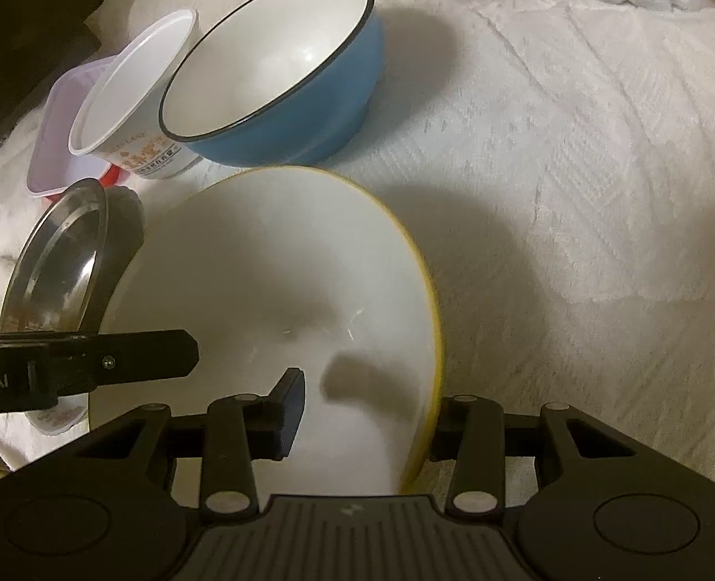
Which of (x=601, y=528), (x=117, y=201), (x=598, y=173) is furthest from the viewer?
(x=117, y=201)

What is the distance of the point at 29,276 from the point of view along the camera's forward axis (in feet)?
0.918

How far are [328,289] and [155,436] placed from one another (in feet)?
0.305

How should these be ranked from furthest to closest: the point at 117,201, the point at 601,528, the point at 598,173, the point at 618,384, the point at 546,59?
1. the point at 117,201
2. the point at 546,59
3. the point at 598,173
4. the point at 618,384
5. the point at 601,528

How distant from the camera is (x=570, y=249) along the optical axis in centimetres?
16.6

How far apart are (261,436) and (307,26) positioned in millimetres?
255

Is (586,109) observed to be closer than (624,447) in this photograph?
No

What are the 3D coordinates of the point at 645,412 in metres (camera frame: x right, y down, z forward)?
(0.110, 0.047, 0.130)

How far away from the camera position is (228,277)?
17.0cm

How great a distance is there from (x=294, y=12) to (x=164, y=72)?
9.4 centimetres

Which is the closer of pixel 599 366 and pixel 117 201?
pixel 599 366

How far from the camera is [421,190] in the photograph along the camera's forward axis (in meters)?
0.207

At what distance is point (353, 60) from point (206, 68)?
0.427ft

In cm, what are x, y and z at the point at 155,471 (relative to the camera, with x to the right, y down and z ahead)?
(-3.7, 3.4, 6.7)

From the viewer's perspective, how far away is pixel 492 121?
0.668 feet

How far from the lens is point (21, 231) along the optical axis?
410 mm

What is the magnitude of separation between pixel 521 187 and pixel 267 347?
136 millimetres

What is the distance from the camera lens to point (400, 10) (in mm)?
269

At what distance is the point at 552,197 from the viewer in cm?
17.7

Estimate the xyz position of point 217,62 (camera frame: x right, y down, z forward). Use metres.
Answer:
(-0.095, -0.154, 0.247)

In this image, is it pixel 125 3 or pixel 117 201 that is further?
pixel 125 3

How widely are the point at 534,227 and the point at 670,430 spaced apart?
0.106m

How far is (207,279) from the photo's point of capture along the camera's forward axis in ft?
0.555
